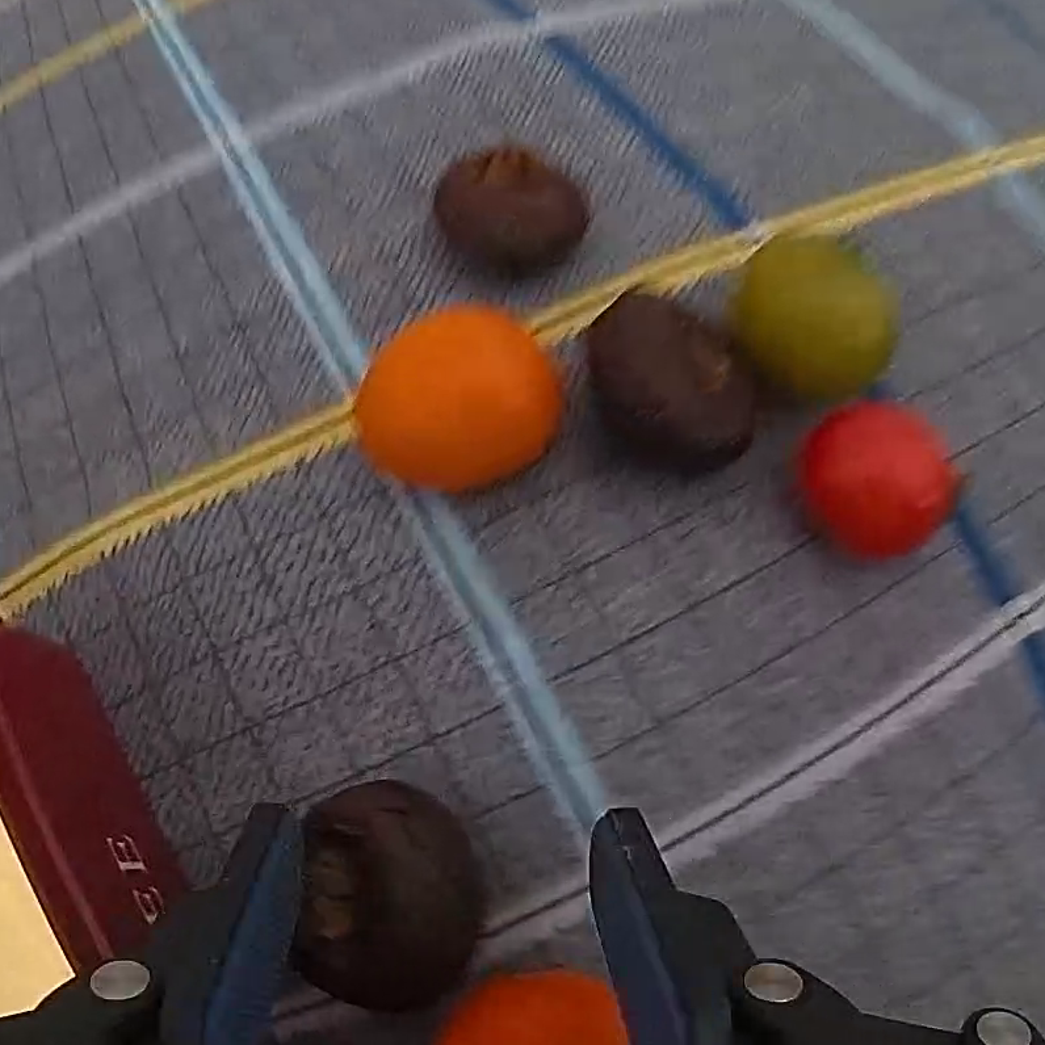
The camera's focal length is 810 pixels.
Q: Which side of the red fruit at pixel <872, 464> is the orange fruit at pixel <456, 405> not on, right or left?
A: right
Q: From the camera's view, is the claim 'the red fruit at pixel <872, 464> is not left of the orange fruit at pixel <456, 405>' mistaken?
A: no
